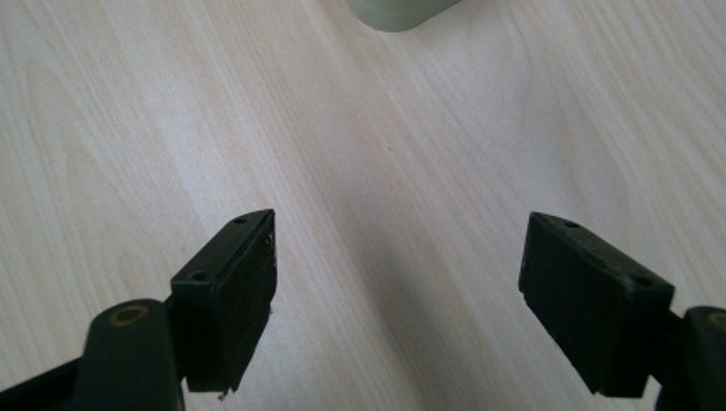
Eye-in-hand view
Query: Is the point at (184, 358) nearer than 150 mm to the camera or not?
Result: Yes.
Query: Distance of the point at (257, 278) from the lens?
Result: Its depth is about 8.1 cm.
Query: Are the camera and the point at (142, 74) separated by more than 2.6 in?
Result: Yes.
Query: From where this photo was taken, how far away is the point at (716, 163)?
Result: Estimated at 14.7 cm.
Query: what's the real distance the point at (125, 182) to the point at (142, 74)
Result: It comes to 4.7 cm.
